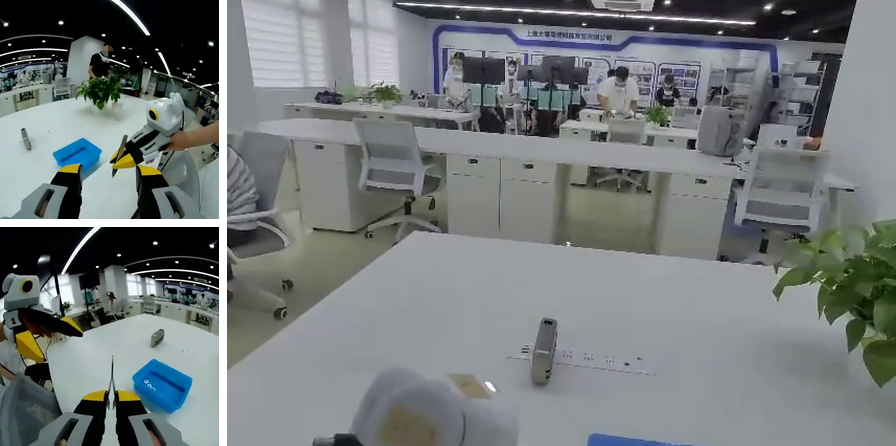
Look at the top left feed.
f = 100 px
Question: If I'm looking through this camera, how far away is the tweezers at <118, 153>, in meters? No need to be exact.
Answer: 0.19 m.

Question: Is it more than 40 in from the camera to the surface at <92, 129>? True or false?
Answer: False.

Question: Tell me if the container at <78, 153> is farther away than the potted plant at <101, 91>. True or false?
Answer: False.

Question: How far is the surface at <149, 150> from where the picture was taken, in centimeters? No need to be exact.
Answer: 16 cm.

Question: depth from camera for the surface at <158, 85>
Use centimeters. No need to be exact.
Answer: 533 cm.

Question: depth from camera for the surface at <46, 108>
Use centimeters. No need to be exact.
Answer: 81 cm.

